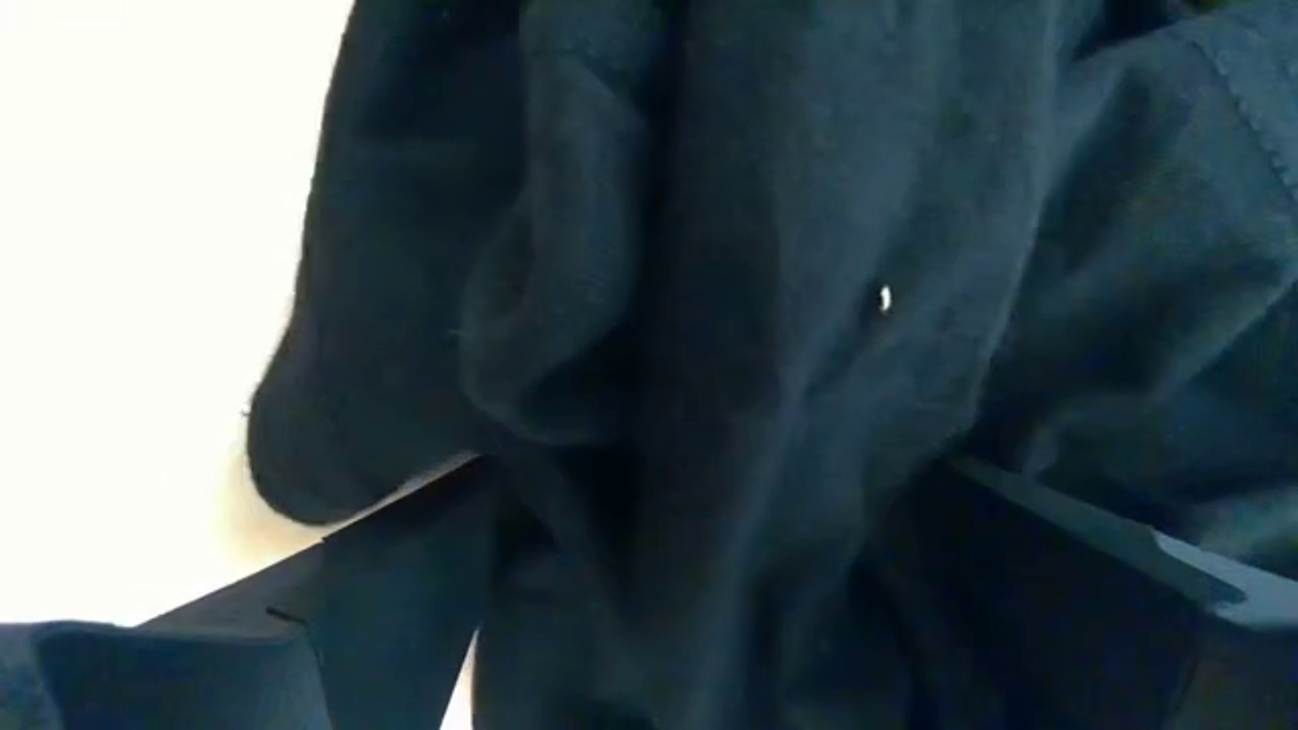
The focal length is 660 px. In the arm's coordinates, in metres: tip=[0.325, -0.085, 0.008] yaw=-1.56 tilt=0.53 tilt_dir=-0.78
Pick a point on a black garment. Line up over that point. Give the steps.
Black garment: pixel (641, 183)
Spot straight below the gripper: (715, 486)
Error right in the image ≈ -0.024 m
Error up in the image ≈ 0.040 m
Image right, in the arm's axes = (cos(yaw), sin(yaw)) = (cos(-1.56), sin(-1.56)) = (0.011, -1.000)
Image up, in the arm's axes = (-sin(yaw), cos(yaw)) = (1.000, 0.011)
Move = error right × image right + error up × image up = -0.024 × (0.011, -1.000) + 0.040 × (1.000, 0.011) = (0.040, 0.024) m
Target = tip + move = (0.325, -0.085) + (0.040, 0.024) = (0.365, -0.061) m
Length of the move = √(0.040² + 0.024²) = 0.047 m
Lined up before moving (within 0.02 m)? 0.047 ≥ 0.02, so no
